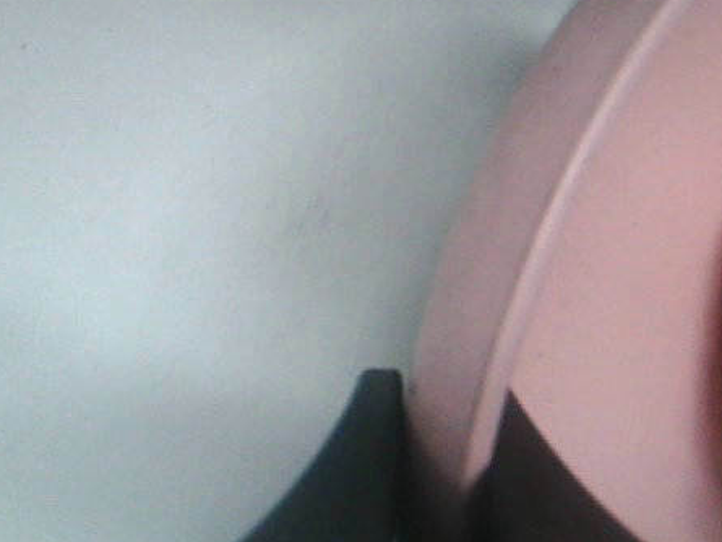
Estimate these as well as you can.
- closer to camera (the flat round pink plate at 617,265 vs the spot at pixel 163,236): The flat round pink plate at 617,265
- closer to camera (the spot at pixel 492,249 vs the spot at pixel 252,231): The spot at pixel 492,249
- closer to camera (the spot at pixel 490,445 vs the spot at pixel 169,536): The spot at pixel 490,445
